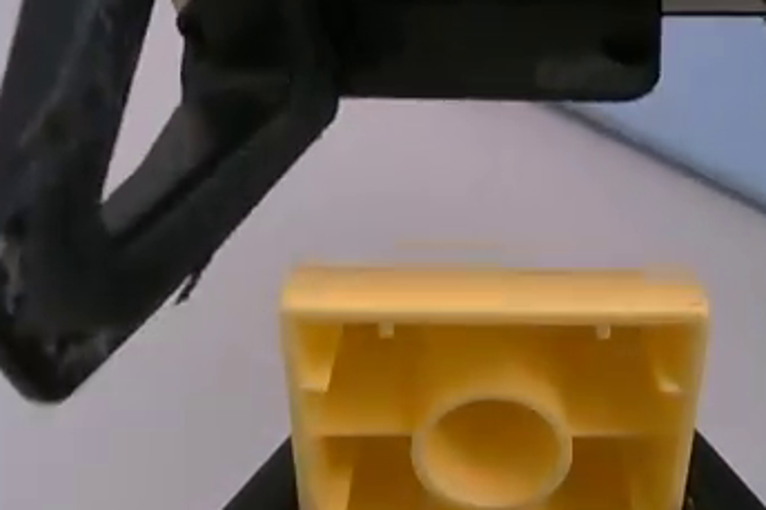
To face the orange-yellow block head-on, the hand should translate zero centimetres to the right and two centimetres up.
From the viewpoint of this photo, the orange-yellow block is eight centimetres away.
